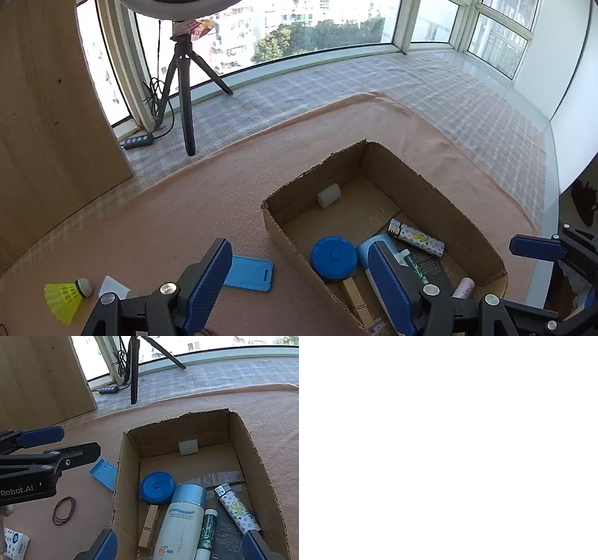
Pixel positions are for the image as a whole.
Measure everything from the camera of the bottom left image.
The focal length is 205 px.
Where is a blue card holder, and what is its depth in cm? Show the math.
Location: (104, 474)
Edge pixels: (100, 482), (114, 466)
Span in pixels = √((114 - 100)² + (482 - 466)²) = 21 px
Physical span ≈ 3.7 cm
Depth = focal length · physical span / span in pixels = 205 · 3.7 / 21 = 36.1 cm
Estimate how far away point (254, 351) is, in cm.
50.9
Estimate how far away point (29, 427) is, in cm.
50.9
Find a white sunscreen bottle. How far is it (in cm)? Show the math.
Location: (175, 546)
Edge pixels: (158, 536), (197, 548)
Span in pixels = √((197 - 158)² + (548 - 536)²) = 41 px
Physical span ≈ 4.6 cm
Depth = focal length · physical span / span in pixels = 205 · 4.6 / 41 = 23.0 cm
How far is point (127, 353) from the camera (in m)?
0.44
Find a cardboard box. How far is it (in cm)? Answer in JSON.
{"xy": [256, 480], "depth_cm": 23.5}
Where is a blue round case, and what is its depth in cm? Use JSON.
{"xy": [157, 487], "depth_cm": 27.9}
